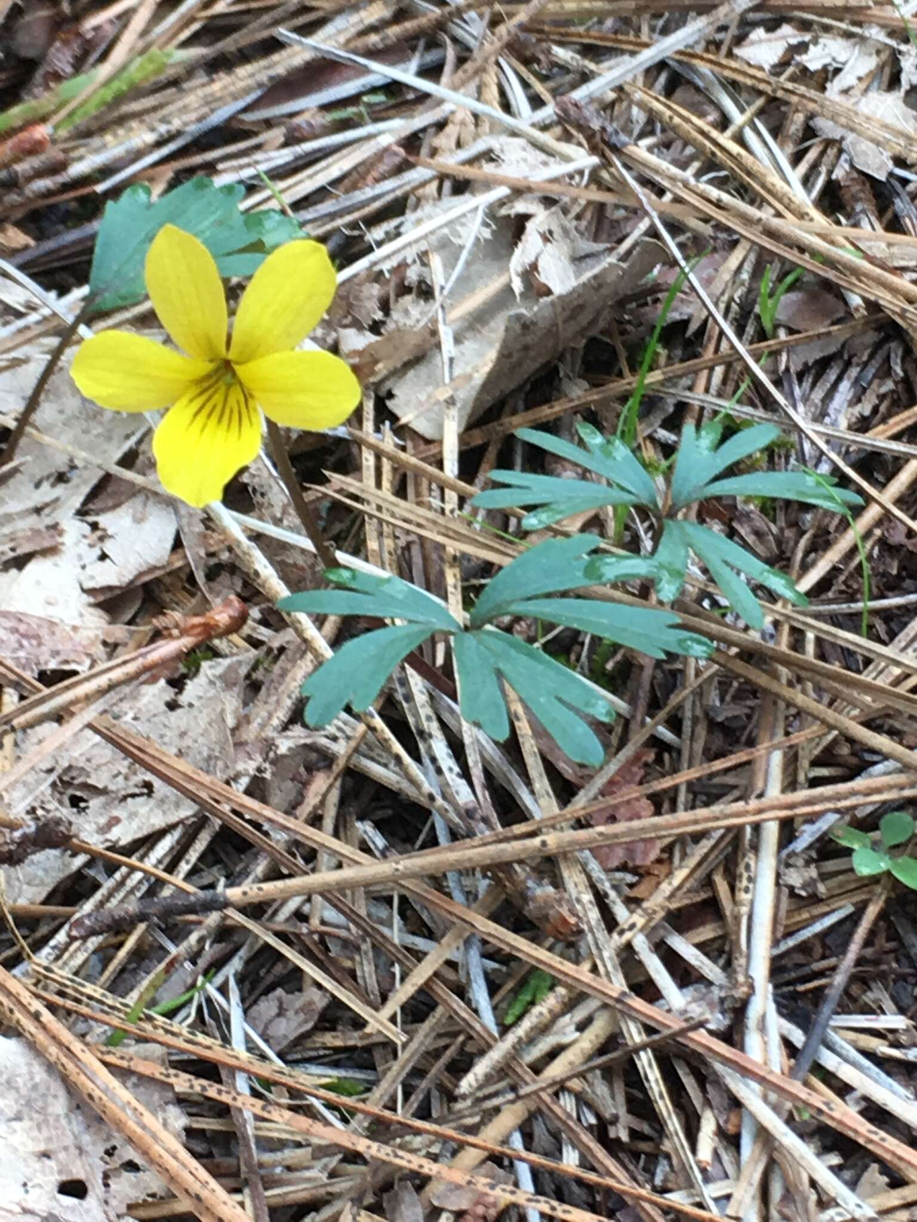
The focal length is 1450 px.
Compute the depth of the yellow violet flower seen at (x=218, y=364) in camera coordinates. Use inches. Depth: 4.2 inches.
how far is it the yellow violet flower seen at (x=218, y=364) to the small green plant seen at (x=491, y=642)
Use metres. Straight line: 0.030 metres.
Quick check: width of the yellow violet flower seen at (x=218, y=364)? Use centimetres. 1.8 centimetres wide.
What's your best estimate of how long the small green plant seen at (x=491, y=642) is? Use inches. close to 1.3 inches
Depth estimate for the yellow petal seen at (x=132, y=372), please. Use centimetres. Close to 10.4 centimetres.
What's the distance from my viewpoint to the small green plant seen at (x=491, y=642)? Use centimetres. Estimated at 11.3 centimetres.
